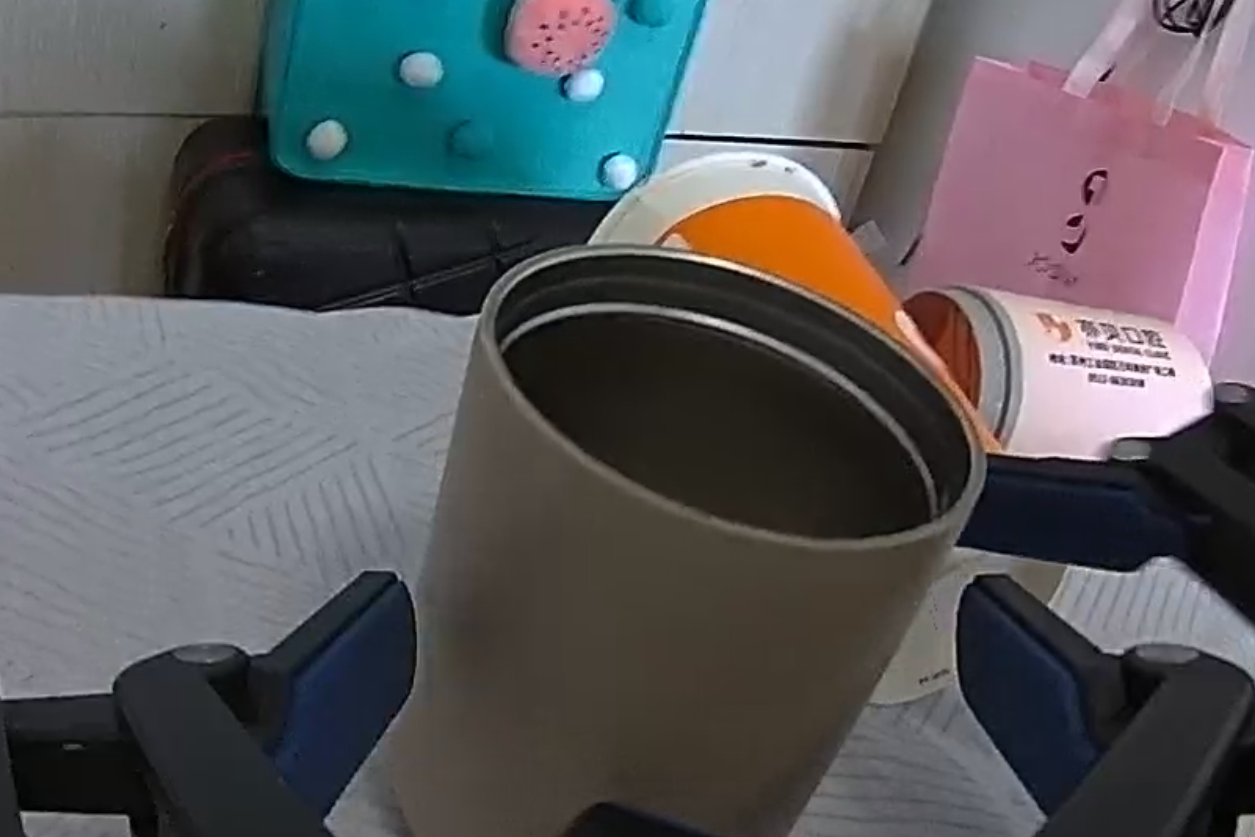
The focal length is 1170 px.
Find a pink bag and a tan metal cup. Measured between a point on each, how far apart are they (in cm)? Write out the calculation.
Pink bag: at (1091, 190), depth ≈ 94.3 cm
Tan metal cup: at (594, 615), depth ≈ 13.9 cm
Difference in the image plane ≈ 39.3 cm
Depth difference = 94.3 − 13.9 = 80.4 cm
Straight-line distance = √(difference in the image plane² + depth difference²) = √(39.3² + 80.4²) = 89.5 cm
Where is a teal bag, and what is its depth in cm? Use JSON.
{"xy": [472, 35], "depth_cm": 73.6}
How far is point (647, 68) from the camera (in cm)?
81.1
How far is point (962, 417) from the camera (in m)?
0.167
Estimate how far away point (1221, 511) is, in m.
0.165
